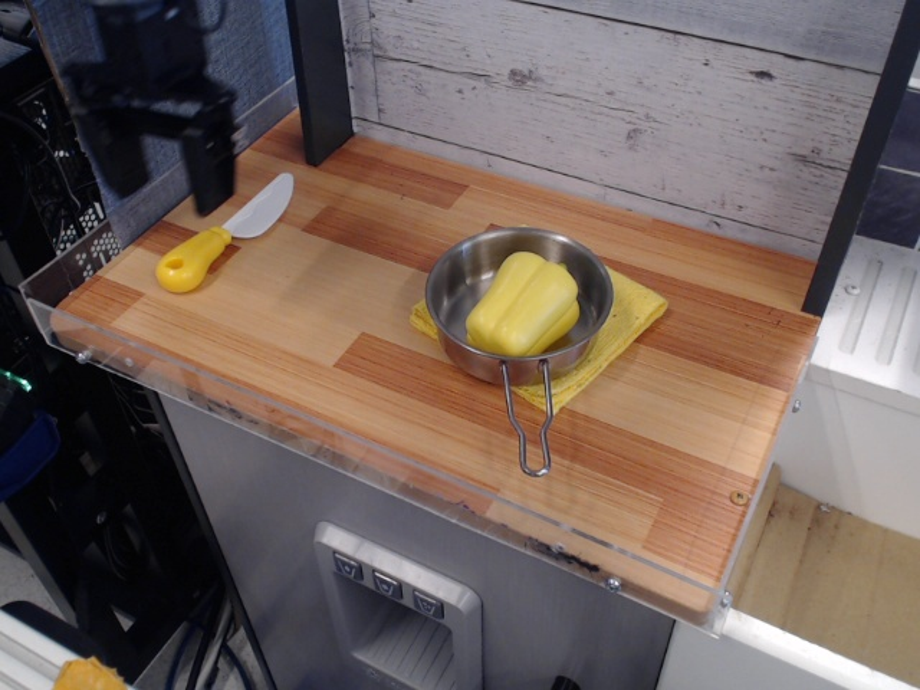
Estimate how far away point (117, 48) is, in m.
0.413
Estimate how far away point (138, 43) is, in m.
0.407
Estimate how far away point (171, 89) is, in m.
0.427
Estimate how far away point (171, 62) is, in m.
0.428
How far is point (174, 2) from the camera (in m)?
0.419
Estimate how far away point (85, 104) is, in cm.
44.7
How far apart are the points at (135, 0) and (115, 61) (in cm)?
3.7
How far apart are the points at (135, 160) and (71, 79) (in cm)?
5.2
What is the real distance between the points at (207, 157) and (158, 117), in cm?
3.8
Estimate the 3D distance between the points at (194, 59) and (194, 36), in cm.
1.1
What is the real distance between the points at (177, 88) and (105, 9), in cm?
4.9
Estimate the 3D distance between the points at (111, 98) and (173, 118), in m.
0.042
